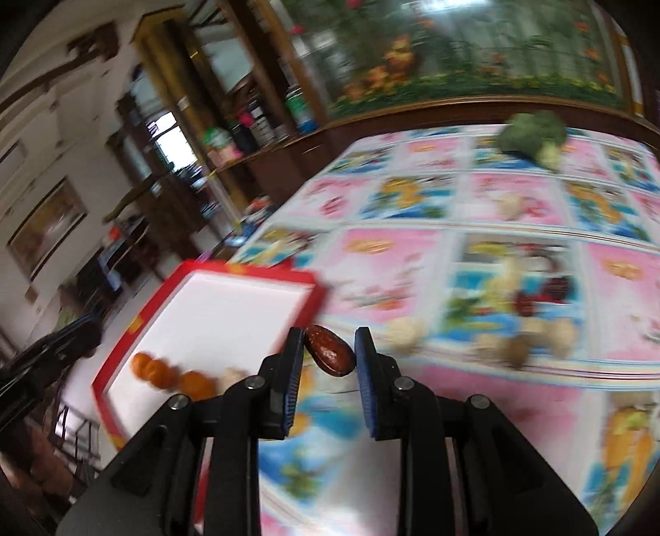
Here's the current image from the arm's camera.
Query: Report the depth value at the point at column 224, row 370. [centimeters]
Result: 21.3 cm
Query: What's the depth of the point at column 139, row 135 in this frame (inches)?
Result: 95.7 in
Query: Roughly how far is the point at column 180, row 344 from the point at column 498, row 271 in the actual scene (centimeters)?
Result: 34.4 cm
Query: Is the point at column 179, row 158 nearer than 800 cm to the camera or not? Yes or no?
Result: yes
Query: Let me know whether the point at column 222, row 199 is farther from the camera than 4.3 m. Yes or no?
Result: no
